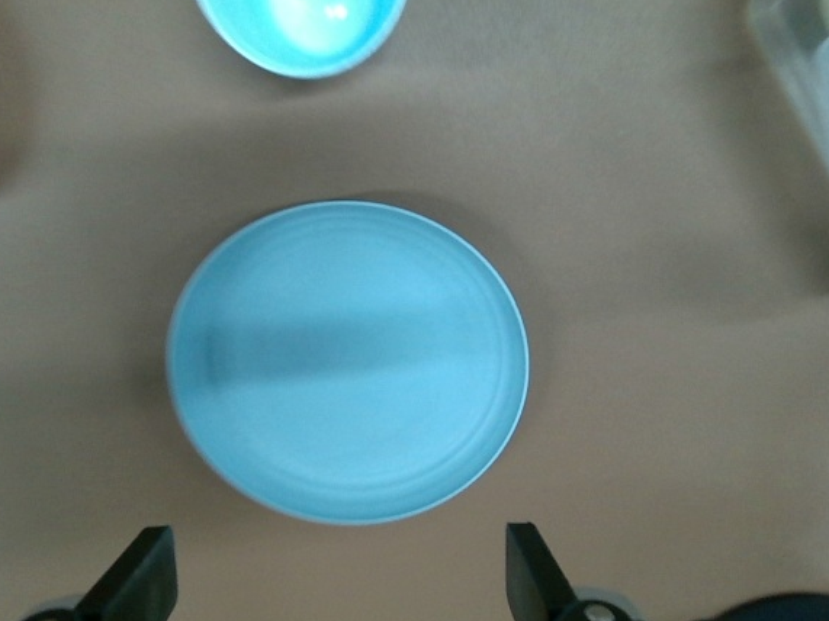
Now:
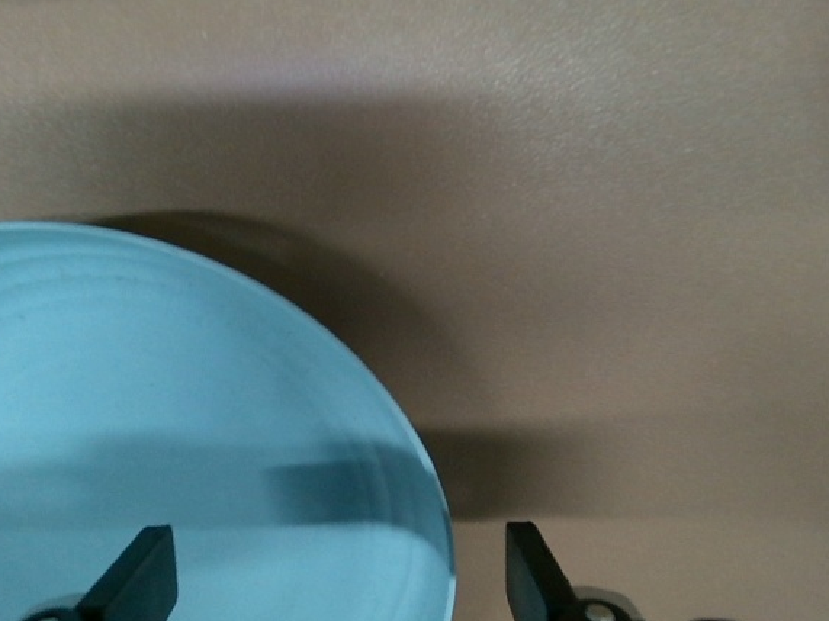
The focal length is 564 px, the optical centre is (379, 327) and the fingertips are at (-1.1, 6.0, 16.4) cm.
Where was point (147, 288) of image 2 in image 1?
[358, 231]
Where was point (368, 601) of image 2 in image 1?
[480, 394]
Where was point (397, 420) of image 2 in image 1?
[499, 283]
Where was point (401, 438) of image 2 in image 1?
[495, 293]
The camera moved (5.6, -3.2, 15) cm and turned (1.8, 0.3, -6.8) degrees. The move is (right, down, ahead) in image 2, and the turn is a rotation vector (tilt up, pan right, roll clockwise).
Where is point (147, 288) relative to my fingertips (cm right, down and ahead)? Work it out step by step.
Match in image 1: (358, 231)
Lens distortion: small
With the camera's turn undone = (358, 231) rotated by (-1.8, -0.3, 6.8) degrees = (366, 247)
Disparity in x = 366 - 147 = 219 px
Pixels from centre = 366 - 379 = -13 px
Depth = (focal length * move right - pixels from centre * move ahead) / disparity = (564 * 5.6 - (-13) * 15) / 219 = (3158.4 - (-195)) / 219 = 3353.4 / 219 = 15.3 cm
Right of the camera = (x - centre x) * depth / focal length = (147 - 379) * 15.3 / 564 = -6.3 cm
Down from the camera = (y - centre y) * depth / focal length = (288 - 327) * 15.3 / 564 = -1.1 cm
From the fingertips = (right, down, depth) - fingertips = (-6.3, -1.1, 15.3) - (-1.1, 6.0, 16.4) = (-5.2, -7.1, -1.1) cm
Between the fingers? no
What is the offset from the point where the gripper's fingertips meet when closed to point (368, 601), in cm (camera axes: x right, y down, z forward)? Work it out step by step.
Match in image 1: (480, 394)
Lens distortion: small
With the camera's turn undone = (480, 394) rotated by (-1.8, -0.3, 6.8) degrees = (468, 423)
Disparity in y = 423 - 601 = -178 px
Pixels from centre = 423 - 327 = 96 px
Depth = (focal length * move down - pixels from centre * move ahead) / disparity = (564 * (-3.2) - 96 * 15) / (-178) = (-1804.8 - 1440) / (-178) = -3244.8 / (-178) = 18.2 cm
Right of the camera = (x - centre x) * depth / focal length = (368 - 379) * 18.2 / 564 = -0.4 cm
Down from the camera = (y - centre y) * depth / focal length = (601 - 327) * 18.2 / 564 = 8.8 cm
From the fingertips = (right, down, depth) - fingertips = (-0.4, 8.8, 18.2) - (-1.1, 6.0, 16.4) = (0.7, 2.8, 1.8) cm
Between the fingers? no
